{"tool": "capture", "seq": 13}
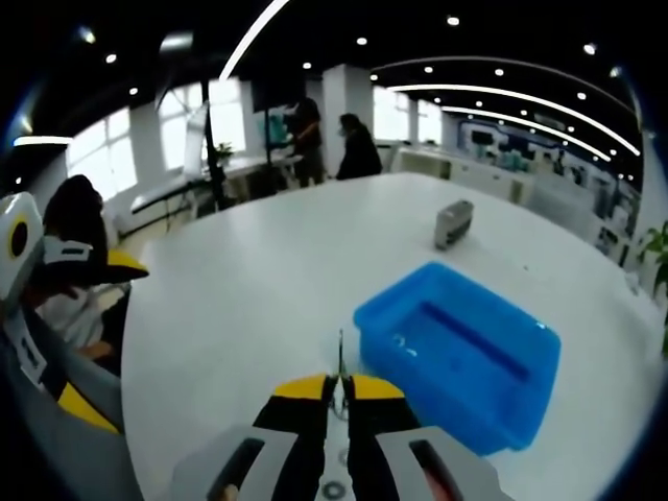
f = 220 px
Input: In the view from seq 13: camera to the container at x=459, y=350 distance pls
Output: 18.6 cm.
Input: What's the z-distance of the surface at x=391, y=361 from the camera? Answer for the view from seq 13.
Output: 15.1 cm.
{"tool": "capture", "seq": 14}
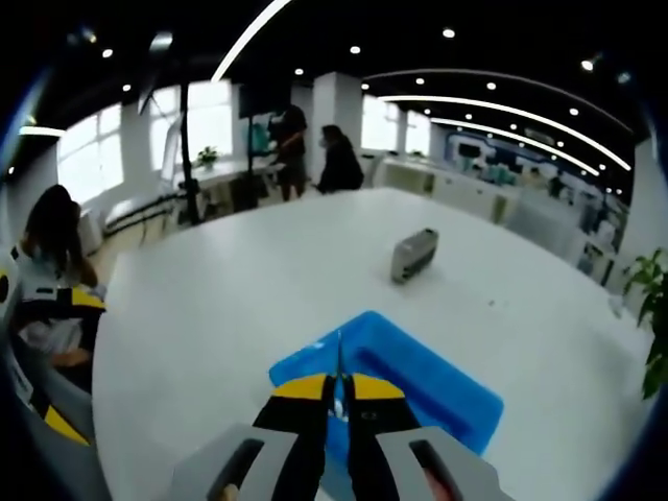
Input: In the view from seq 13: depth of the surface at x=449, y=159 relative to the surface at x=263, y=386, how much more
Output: 199.1 cm.
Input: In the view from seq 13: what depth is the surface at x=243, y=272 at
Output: 31.3 cm.
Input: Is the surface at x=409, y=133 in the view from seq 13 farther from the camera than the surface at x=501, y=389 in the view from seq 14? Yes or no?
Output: Yes.
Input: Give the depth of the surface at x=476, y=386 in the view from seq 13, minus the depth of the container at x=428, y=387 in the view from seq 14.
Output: -3.2 cm.
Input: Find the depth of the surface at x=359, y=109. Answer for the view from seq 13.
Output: 305.4 cm.
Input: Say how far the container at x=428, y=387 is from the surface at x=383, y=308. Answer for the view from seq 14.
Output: 14.1 cm.
